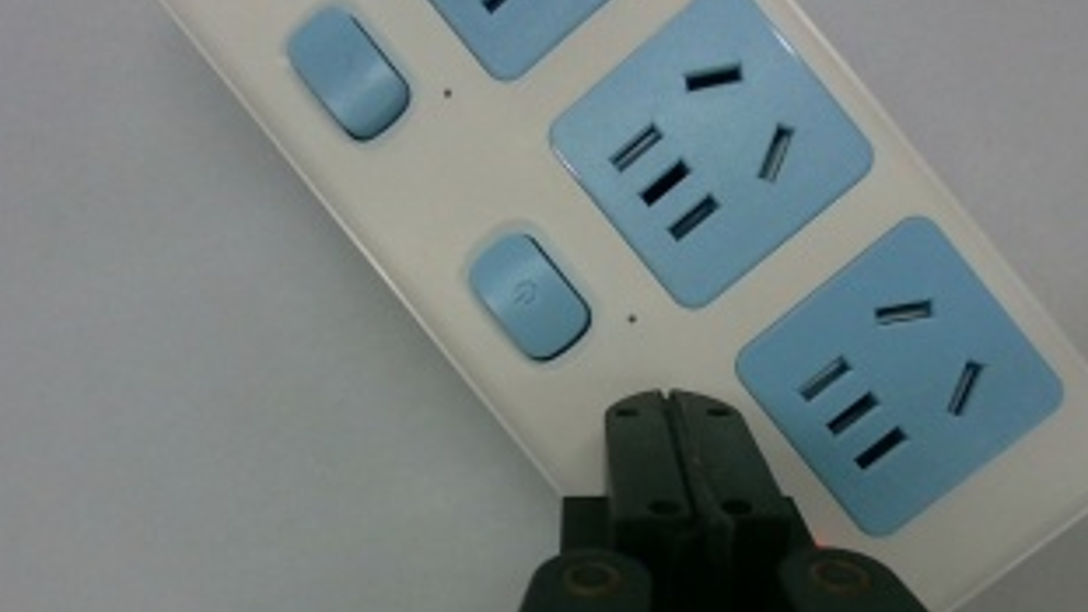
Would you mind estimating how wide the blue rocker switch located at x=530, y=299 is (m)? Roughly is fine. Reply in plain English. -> A grasp on the blue rocker switch located at x=530, y=299 requires a jaw opening of about 0.01m.
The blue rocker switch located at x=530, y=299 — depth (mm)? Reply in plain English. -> Measured from the camera, the blue rocker switch located at x=530, y=299 is 109mm away.
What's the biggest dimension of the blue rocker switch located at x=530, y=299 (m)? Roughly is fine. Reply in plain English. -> The physical length of the blue rocker switch located at x=530, y=299 comes to roughly 0.02m.
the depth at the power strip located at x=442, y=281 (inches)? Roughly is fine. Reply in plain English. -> The power strip located at x=442, y=281 lies at roughly 4in from the camera.
